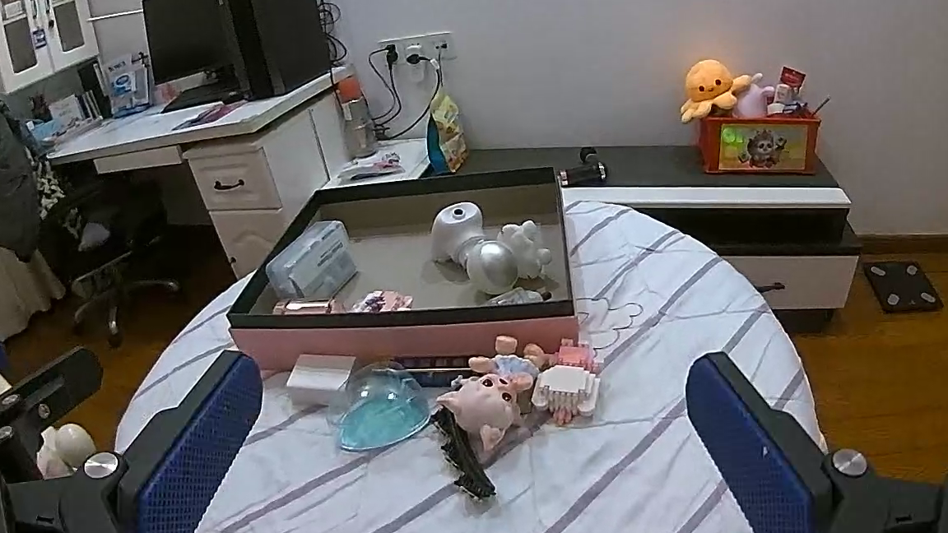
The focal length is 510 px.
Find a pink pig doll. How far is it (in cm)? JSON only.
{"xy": [482, 405], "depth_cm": 29.4}
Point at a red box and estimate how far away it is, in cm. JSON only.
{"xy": [734, 145], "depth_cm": 119.6}
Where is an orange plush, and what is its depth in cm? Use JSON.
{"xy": [711, 89], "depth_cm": 118.6}
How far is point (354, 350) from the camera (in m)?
0.376
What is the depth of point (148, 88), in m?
1.887
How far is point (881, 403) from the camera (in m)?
0.887
